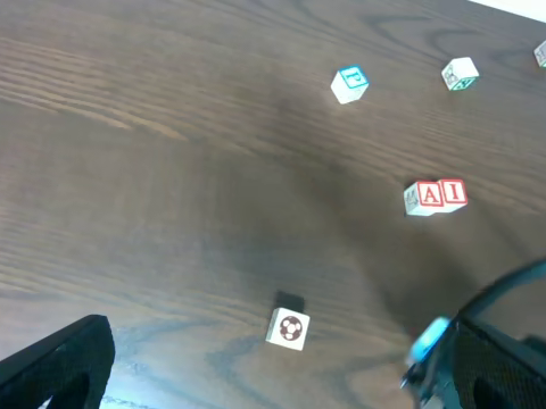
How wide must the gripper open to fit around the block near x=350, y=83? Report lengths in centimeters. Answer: Approximately 4.1 centimeters.
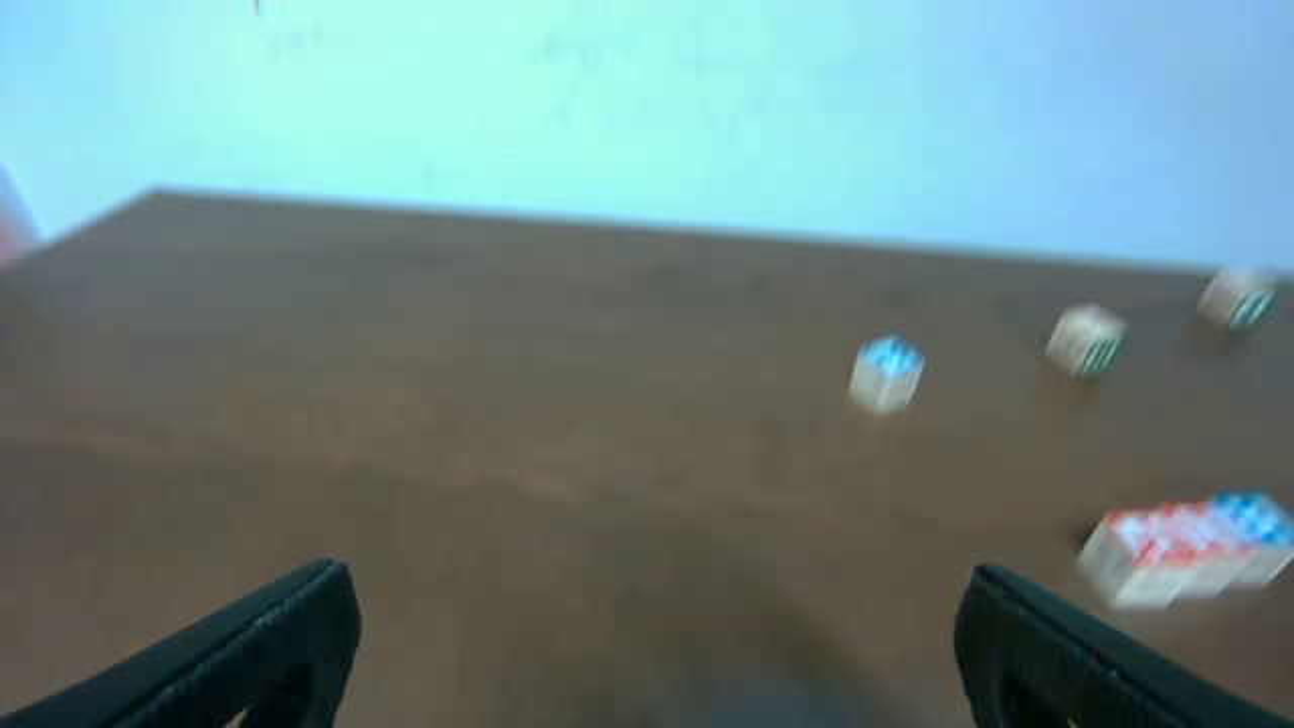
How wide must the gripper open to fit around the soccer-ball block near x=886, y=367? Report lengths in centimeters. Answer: Approximately 3.8 centimeters.
